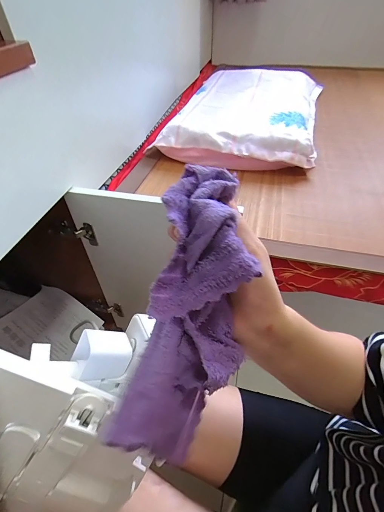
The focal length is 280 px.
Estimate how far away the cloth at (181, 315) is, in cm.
19.8
